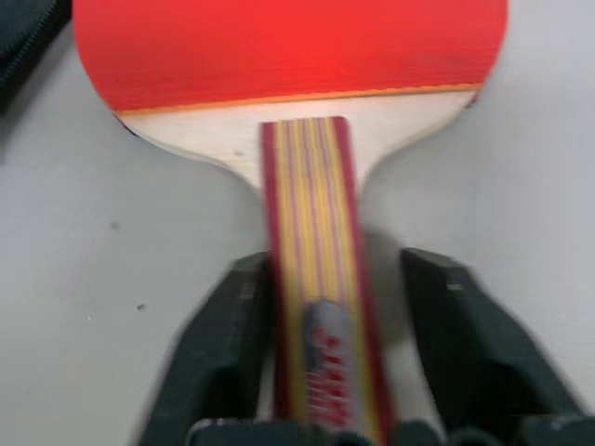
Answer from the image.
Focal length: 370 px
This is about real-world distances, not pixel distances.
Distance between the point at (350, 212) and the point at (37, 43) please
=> 5.1 inches
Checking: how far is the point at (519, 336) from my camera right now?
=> 2.6 inches
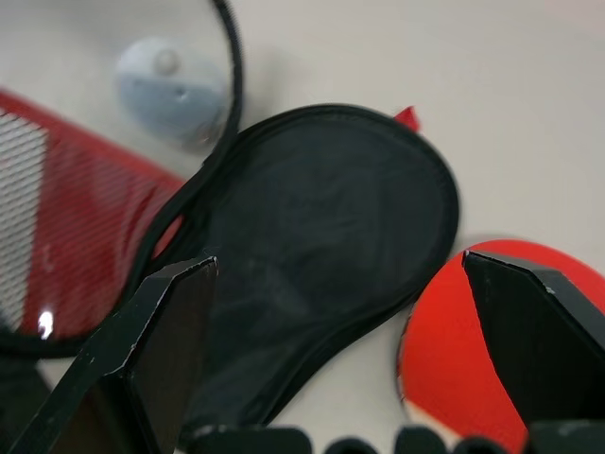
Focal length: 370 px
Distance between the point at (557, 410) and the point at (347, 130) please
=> 10.7 inches
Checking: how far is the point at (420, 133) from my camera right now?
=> 12.5 inches
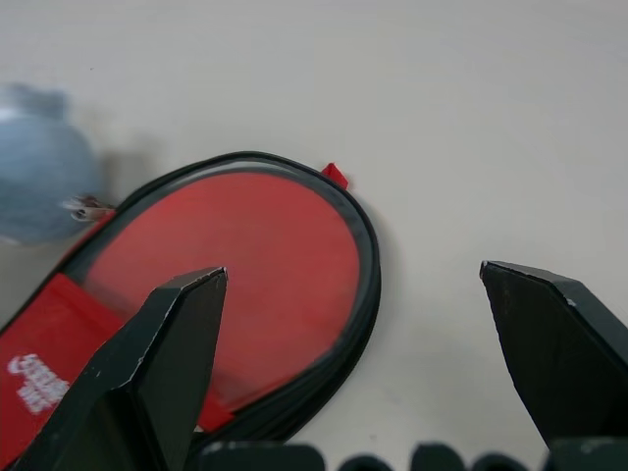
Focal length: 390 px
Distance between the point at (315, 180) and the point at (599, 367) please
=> 8.1 inches
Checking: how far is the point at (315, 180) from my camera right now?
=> 10.0 inches
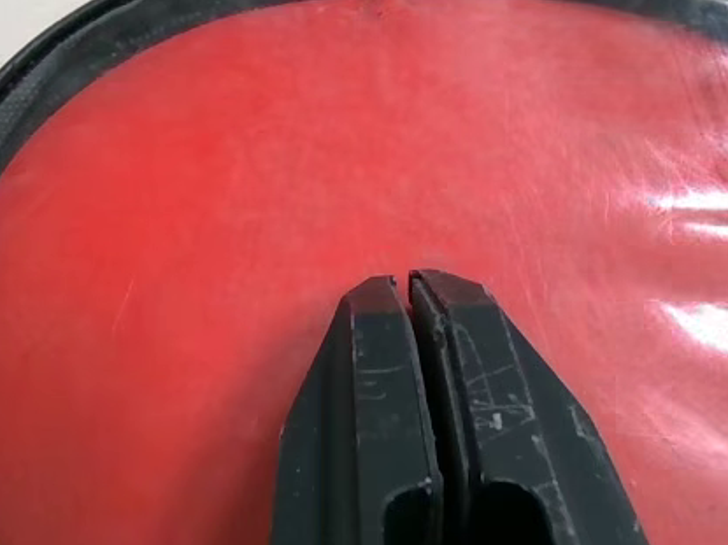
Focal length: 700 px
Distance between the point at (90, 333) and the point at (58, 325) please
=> 0.2 inches
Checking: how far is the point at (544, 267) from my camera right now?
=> 4.7 inches
